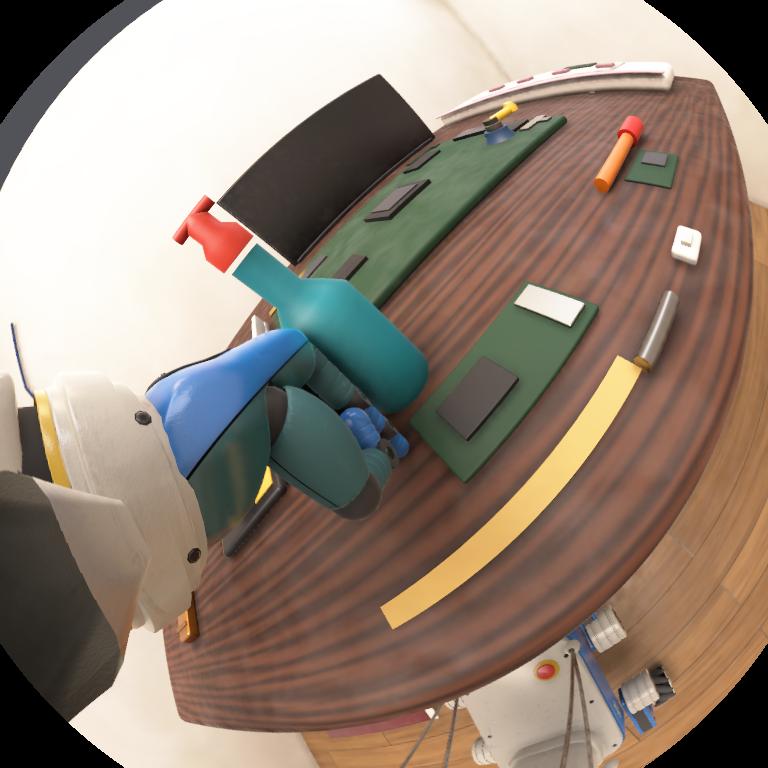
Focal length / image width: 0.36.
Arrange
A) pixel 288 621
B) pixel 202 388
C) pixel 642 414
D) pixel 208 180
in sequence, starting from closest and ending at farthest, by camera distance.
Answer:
pixel 202 388 → pixel 642 414 → pixel 288 621 → pixel 208 180

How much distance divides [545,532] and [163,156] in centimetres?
145.5

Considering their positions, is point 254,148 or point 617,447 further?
point 254,148

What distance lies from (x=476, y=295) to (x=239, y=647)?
0.407m

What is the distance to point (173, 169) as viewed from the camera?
648mm

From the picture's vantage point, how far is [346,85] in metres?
0.733

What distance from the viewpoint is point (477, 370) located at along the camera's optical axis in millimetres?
159

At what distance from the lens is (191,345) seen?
3.417 feet

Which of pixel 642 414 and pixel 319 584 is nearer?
pixel 642 414

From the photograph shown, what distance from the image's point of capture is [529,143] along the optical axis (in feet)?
0.806

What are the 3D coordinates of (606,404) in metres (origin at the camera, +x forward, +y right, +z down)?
(0.105, 0.107, 0.010)

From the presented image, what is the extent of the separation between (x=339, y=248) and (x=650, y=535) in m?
0.532

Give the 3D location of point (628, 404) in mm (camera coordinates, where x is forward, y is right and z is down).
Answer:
(98, 118, 10)

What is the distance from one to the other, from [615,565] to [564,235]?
222 millimetres

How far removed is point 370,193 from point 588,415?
78.8 centimetres

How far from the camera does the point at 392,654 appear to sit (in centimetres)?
10.4

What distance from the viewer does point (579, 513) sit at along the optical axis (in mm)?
93

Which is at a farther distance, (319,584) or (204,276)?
(204,276)

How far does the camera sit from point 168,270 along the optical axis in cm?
84.9

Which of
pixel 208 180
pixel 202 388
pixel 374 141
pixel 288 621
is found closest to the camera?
pixel 202 388

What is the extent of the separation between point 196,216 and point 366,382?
0.137 m

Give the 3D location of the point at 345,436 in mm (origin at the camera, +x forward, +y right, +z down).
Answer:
(92, -13, 18)

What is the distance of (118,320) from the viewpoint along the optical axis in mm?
809
